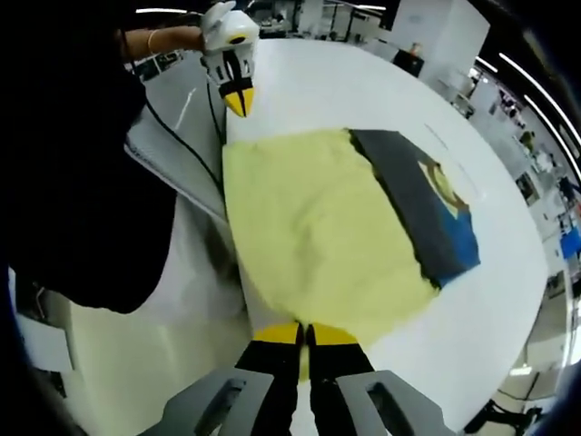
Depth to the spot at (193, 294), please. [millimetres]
about 230 millimetres
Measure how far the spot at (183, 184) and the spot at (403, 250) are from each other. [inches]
about 11.2 inches
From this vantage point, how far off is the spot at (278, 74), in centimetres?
about 47.3 centimetres
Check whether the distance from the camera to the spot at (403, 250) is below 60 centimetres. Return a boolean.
true
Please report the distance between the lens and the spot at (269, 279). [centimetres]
about 19.6 centimetres
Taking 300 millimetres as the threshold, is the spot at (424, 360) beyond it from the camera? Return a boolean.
false
